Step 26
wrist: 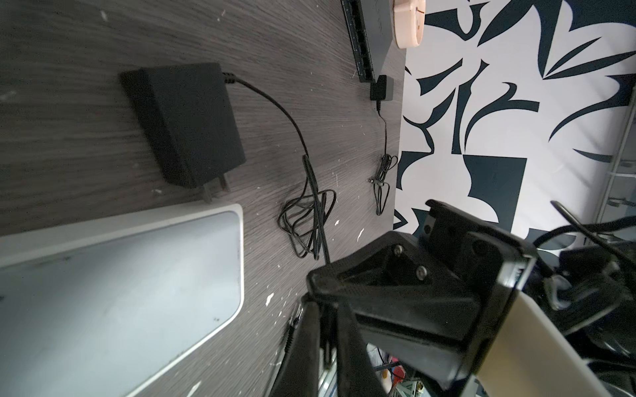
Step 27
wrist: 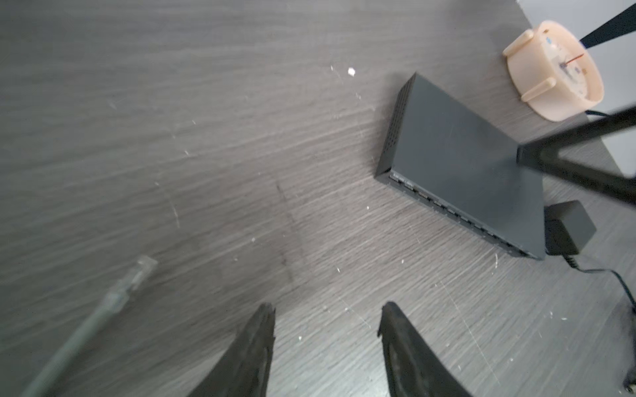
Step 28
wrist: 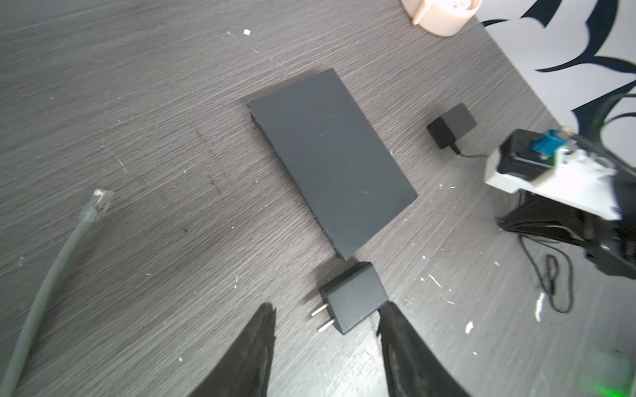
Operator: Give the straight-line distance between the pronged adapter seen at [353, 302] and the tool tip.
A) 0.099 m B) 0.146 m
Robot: A) 0.099 m
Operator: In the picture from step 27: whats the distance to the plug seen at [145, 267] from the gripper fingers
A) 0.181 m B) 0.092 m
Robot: B) 0.092 m
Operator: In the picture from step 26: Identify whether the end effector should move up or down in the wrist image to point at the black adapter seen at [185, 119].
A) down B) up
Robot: B) up
